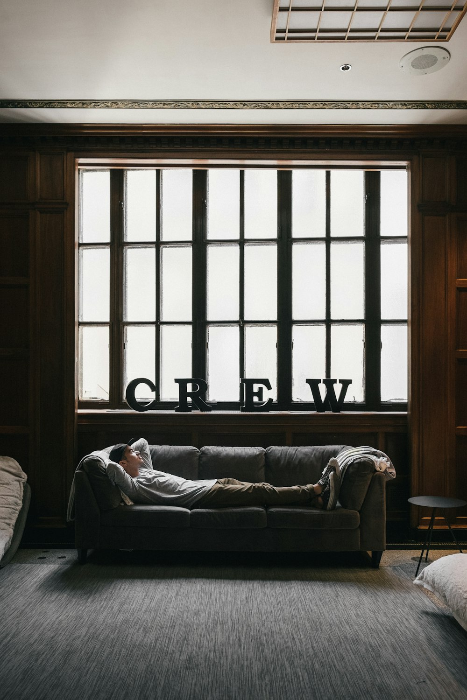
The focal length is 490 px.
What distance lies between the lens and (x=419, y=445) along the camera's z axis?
3982mm

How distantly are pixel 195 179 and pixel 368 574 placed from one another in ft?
11.6

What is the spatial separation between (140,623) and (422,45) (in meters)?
3.70

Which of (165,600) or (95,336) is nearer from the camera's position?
(165,600)

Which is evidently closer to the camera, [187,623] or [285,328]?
[187,623]

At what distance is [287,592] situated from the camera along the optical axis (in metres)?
2.96

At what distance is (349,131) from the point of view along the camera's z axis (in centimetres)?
399

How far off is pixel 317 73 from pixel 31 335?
292cm

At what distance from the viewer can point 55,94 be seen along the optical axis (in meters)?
3.61

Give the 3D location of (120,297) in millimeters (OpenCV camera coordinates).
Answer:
(-1035, -482, 4480)

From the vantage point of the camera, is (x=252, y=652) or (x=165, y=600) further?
(x=165, y=600)

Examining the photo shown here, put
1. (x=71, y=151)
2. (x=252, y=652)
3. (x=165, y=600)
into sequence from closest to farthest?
(x=252, y=652), (x=165, y=600), (x=71, y=151)

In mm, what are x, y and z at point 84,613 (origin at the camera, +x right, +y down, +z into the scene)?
(-823, 1460, 2699)

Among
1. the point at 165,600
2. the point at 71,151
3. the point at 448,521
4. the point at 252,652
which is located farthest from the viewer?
the point at 71,151

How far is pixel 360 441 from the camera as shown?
162 inches

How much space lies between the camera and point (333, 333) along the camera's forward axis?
4430mm

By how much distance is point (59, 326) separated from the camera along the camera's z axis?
402 centimetres

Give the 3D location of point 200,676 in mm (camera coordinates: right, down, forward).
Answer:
(-145, 1440, 2152)

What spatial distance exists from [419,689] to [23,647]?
6.04 ft

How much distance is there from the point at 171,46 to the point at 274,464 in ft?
9.83

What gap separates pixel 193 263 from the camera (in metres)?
4.49

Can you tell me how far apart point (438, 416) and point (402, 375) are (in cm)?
53

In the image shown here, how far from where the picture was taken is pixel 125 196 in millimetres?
4539
